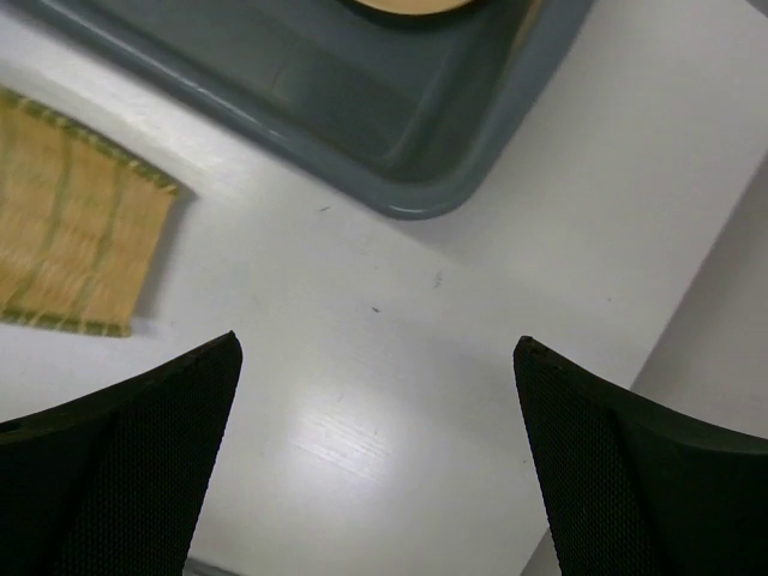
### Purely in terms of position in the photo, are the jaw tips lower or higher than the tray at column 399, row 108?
Lower

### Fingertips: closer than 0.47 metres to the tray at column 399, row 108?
Yep

